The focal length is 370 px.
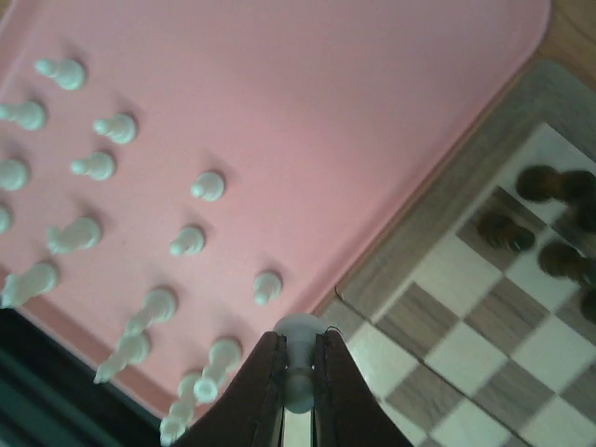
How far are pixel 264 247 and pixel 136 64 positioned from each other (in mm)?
120

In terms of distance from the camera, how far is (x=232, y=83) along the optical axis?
7.56 inches

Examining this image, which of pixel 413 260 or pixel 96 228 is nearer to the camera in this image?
pixel 413 260

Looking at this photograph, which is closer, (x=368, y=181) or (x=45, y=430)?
(x=368, y=181)

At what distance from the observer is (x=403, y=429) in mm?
190

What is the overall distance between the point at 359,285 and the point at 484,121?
0.095m

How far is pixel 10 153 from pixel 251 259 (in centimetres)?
15.3

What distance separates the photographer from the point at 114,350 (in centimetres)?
22.3

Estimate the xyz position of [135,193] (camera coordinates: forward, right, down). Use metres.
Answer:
(0.206, -0.093, -0.017)

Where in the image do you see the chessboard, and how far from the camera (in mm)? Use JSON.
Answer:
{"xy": [447, 307], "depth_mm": 178}

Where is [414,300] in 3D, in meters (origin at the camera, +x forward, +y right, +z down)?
(0.178, 0.057, 0.038)

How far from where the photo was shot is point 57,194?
0.211 m

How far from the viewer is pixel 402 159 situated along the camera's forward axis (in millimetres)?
189

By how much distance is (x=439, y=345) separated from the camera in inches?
7.12

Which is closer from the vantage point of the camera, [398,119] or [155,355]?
[398,119]

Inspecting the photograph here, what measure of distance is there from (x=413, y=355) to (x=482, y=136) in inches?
4.38

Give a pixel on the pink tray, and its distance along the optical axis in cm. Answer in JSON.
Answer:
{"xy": [326, 92], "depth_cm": 18.8}

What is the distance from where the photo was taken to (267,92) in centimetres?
19.1

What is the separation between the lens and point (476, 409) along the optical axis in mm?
184
